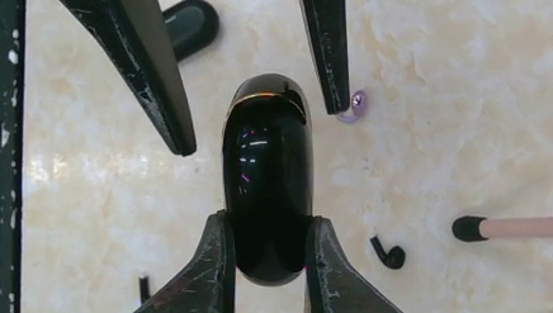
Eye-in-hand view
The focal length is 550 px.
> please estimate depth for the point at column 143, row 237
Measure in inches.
Roughly 16.6 inches from the viewpoint.
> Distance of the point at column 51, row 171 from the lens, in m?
Depth: 0.425 meters.
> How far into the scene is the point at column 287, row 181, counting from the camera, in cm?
I'd estimate 13.1 centimeters.
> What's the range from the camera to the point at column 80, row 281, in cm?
I'd say 41.8 centimeters.
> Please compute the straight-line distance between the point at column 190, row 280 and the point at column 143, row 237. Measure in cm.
Close to 33.2 centimeters.
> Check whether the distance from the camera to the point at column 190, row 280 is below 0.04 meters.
no
